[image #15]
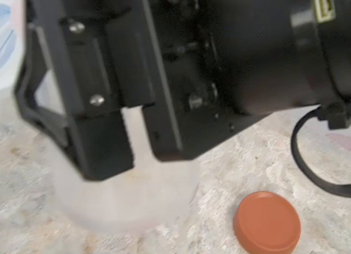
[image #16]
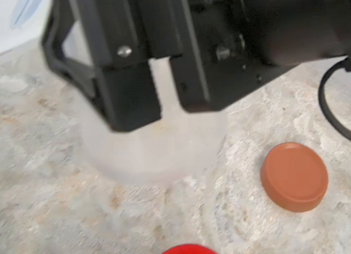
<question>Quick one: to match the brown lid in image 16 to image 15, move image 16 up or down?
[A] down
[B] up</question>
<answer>[A]</answer>
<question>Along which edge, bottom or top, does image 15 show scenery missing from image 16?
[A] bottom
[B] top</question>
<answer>[B]</answer>
